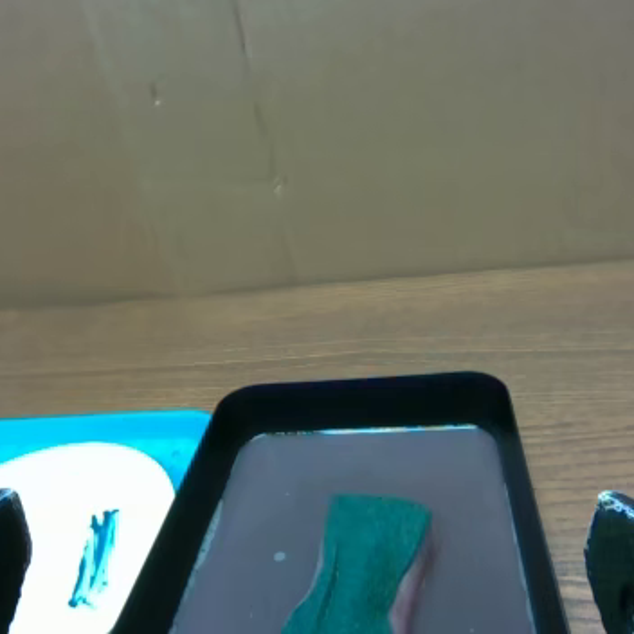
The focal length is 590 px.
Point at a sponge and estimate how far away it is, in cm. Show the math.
Position in the image: (364, 553)
Endpoints: (320, 559), (417, 587)
Span in pixels = sqrt((417 - 320)^2 + (587 - 559)^2) = 101 px
True span: about 4.6 cm
Depth = focal length * true span / span in pixels = 590 * 4.6 / 101 = 26.9 cm
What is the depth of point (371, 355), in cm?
49.5
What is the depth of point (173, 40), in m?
0.56
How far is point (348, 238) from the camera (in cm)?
62.5
